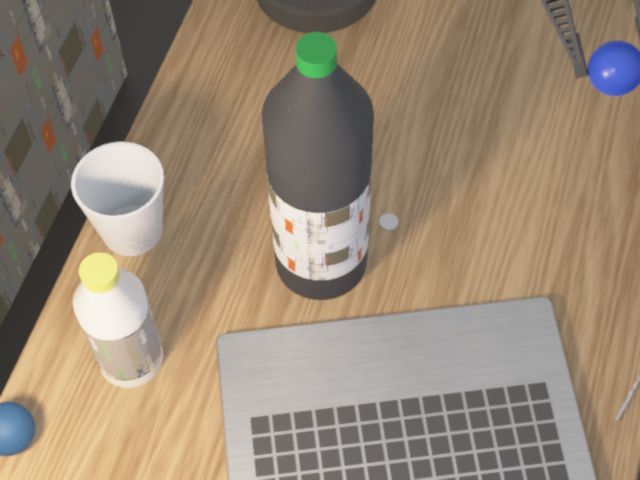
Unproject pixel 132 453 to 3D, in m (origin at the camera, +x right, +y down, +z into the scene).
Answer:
(-0.164, 0.186, 0.999)

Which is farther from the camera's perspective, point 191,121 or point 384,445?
point 191,121

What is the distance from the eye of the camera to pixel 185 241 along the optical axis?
1.108 metres

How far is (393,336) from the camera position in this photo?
3.412 ft

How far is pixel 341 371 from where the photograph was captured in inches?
40.28

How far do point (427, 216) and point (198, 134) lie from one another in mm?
250

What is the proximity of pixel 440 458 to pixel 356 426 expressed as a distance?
77 millimetres

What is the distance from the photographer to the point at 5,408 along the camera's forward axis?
0.974 meters

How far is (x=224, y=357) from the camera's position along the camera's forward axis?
103.2 centimetres

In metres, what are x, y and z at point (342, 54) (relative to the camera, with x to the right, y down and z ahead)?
(0.024, -0.198, 1.223)

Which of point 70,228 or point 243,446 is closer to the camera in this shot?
point 243,446

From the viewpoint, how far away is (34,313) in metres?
1.840

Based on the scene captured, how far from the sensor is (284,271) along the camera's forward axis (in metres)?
1.057

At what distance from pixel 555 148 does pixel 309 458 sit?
413mm

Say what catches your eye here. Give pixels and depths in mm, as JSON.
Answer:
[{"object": "cup", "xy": [122, 192], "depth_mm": 1108}, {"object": "bottle", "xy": [117, 322], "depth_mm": 928}]

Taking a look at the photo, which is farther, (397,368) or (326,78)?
(397,368)

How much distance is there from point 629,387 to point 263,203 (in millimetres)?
387

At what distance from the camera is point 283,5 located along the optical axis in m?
1.213
